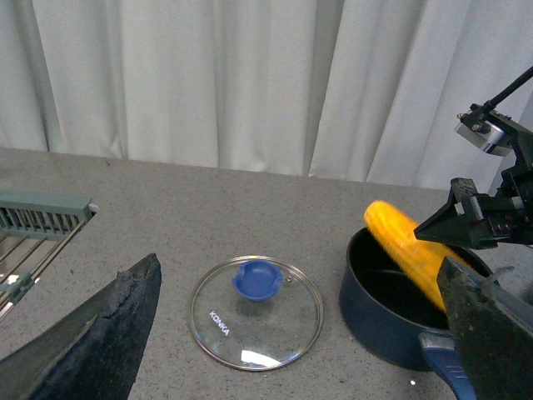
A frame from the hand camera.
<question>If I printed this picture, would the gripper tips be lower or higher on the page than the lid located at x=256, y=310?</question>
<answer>In the picture, the gripper tips appear higher than the lid located at x=256, y=310.</answer>
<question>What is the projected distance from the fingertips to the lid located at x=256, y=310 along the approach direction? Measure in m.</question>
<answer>0.219 m.</answer>
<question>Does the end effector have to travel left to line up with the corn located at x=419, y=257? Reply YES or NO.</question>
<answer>NO.</answer>
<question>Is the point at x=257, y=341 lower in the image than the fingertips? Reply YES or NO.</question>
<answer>YES.</answer>
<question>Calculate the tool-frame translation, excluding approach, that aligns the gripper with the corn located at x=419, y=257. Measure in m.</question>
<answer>You'd move 0.150 m right and 0.154 m down.</answer>
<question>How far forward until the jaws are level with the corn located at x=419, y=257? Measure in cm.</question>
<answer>19.3 cm along the approach axis.</answer>
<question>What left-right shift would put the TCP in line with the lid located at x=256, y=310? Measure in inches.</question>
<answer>My estimate is 0.9 in left.</answer>
